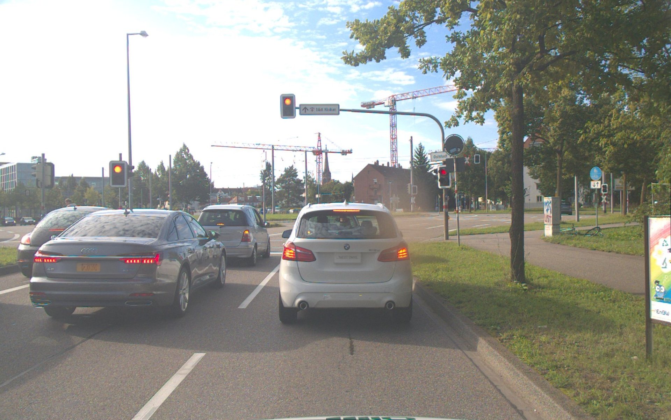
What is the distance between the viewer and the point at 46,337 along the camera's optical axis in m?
6.85

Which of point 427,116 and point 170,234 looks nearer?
point 170,234

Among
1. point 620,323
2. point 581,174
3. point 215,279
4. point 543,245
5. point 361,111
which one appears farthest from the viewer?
point 581,174

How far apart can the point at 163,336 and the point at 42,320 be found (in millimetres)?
1532

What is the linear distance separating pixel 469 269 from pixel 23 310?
26.7ft

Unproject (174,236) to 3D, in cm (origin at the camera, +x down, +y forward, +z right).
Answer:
(37, 718, -211)

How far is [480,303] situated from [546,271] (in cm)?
416

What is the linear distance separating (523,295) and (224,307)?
458 cm

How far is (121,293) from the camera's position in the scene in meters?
6.89

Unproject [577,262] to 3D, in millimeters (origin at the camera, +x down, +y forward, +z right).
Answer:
(1213, 12875, 5402)

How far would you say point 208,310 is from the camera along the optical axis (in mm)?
8481

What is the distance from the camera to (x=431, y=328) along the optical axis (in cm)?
715

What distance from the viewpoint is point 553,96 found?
1077 centimetres

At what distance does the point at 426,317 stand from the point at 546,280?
3.13 metres

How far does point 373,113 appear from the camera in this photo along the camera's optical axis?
24.9 m

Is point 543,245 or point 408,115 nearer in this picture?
point 543,245

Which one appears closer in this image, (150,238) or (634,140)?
(150,238)

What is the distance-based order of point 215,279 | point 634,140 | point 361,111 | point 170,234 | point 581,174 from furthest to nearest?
point 581,174
point 361,111
point 634,140
point 215,279
point 170,234

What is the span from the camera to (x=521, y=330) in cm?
611

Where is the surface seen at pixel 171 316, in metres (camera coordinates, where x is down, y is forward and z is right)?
(1.43, 7.69, -2.31)

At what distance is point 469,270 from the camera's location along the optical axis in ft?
37.9

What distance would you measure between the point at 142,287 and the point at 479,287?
529 cm

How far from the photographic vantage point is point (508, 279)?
9307 millimetres
